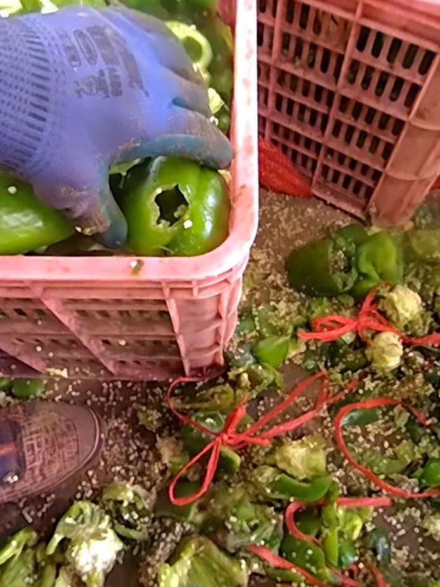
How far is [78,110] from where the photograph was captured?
20.6cm

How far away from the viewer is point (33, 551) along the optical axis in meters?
0.432

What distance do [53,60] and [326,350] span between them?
0.424 m

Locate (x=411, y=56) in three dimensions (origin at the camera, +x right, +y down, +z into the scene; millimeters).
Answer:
(181, -225, 417)

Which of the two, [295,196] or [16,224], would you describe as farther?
[295,196]

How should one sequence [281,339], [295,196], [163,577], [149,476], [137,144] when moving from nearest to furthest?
[137,144] < [163,577] < [149,476] < [281,339] < [295,196]

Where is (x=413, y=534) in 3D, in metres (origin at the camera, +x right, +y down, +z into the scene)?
(0.198, 0.246, 0.450)

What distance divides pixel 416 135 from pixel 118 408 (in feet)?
1.480

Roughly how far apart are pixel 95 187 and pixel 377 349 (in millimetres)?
365

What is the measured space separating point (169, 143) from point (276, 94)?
359mm

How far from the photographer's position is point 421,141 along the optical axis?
1.575 feet

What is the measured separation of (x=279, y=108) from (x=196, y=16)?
208mm

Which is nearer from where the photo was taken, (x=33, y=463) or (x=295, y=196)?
(x=33, y=463)

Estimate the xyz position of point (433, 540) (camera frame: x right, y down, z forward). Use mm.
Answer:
(215, 249, 443)

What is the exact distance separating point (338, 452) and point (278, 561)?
0.129 metres

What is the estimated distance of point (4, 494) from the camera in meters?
0.431

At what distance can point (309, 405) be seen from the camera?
0.506 metres

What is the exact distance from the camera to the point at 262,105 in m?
0.560

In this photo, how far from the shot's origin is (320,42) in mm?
456

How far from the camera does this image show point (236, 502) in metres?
0.435

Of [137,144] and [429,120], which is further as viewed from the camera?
[429,120]

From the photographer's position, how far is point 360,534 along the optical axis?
44.2 centimetres

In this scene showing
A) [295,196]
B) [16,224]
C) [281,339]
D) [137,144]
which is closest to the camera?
[137,144]
